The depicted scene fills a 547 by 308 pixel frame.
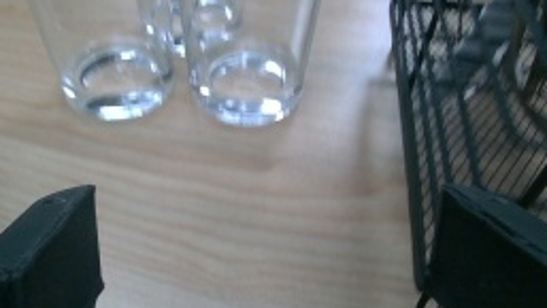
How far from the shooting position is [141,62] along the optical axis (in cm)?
22.9

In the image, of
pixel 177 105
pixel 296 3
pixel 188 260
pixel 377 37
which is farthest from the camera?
pixel 377 37

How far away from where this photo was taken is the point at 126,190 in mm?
210

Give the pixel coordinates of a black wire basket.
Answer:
(524, 103)

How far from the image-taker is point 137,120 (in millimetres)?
246

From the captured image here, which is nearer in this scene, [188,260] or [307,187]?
[188,260]

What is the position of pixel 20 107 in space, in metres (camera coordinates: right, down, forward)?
(-0.142, -0.027, 0.247)

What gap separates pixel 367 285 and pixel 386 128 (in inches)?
3.86

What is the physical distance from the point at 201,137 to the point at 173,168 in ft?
0.087

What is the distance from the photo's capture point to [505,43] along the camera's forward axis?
217 millimetres

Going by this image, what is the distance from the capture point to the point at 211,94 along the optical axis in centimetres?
24.0

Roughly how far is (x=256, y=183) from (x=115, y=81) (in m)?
0.089

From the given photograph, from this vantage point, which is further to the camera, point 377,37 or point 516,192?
point 377,37

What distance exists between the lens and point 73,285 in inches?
3.08

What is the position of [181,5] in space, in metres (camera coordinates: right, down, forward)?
(-0.043, -0.069, 0.215)

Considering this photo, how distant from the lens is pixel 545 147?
0.248m

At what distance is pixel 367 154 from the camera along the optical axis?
238 mm

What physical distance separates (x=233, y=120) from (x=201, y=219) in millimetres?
66
